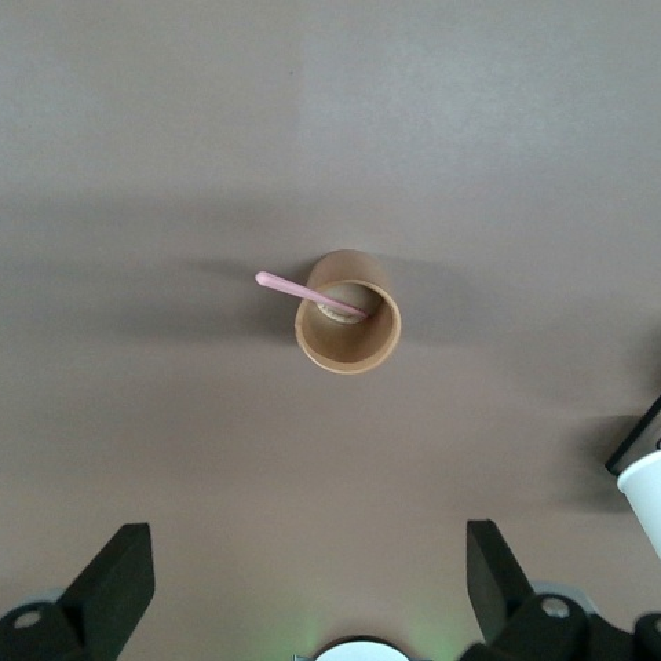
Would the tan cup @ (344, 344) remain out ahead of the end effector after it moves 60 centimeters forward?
No
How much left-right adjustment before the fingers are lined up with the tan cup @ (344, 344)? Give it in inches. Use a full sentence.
The left-right offset of the tan cup @ (344, 344) with respect to the end effector is 0.5 inches right.
